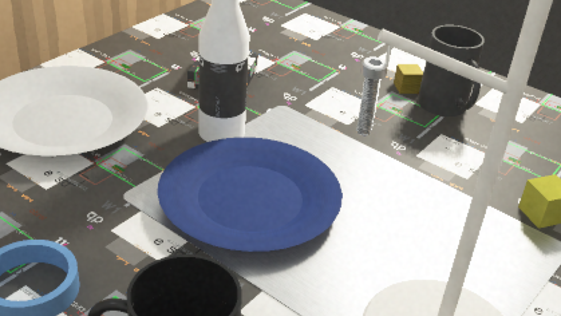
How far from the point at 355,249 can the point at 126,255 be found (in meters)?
0.243

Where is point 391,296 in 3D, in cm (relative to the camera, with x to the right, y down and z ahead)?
(11.0, 13.7, 71.7)

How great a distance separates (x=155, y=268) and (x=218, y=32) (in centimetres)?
34.4

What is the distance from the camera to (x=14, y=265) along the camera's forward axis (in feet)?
2.409

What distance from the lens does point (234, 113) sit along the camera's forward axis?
0.914 metres

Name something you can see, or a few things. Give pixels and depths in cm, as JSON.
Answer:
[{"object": "bolt", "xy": [370, 93], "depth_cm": 53.2}, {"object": "mug", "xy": [445, 85], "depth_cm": 100.8}, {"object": "plate", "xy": [59, 110], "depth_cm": 96.8}]

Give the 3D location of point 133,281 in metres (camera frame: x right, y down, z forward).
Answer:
(-0.117, 0.099, 0.581)

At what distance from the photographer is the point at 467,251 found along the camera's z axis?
2.010 ft

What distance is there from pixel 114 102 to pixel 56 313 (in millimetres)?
372

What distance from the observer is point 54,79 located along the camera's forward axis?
1010mm

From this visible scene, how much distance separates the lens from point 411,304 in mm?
710

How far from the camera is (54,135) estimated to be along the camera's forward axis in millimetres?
920

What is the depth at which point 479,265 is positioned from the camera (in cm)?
78.4

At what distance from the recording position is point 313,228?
0.793m
